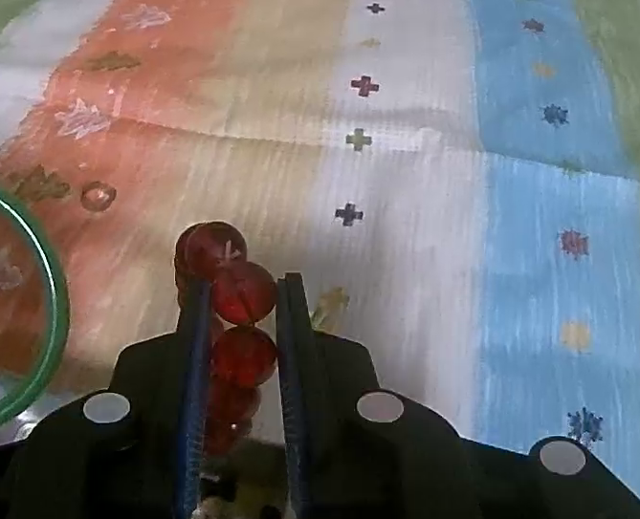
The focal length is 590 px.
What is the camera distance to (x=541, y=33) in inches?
17.94

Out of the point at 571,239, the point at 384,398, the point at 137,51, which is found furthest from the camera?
the point at 137,51

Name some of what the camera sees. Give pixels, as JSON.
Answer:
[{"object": "red bead bracelet", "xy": [241, 291]}]

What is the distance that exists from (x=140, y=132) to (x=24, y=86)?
4.30 inches

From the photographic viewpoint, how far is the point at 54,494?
62 millimetres

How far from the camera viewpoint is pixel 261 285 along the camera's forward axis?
120 millimetres

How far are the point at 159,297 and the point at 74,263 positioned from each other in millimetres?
54

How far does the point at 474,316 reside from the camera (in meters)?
0.305

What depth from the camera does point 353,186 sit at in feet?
1.153

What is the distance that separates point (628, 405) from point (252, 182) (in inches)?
10.02

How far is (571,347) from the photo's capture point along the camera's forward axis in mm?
298

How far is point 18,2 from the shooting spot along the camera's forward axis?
0.446 m

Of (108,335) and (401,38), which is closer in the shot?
(108,335)

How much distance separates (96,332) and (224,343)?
0.196 m

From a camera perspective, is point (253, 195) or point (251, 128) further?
point (251, 128)

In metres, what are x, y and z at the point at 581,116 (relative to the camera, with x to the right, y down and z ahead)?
(0.196, -0.098, 0.397)

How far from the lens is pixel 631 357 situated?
29.4 cm

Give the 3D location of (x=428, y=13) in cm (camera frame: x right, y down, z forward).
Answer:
(9.5, -20.2, 45.9)
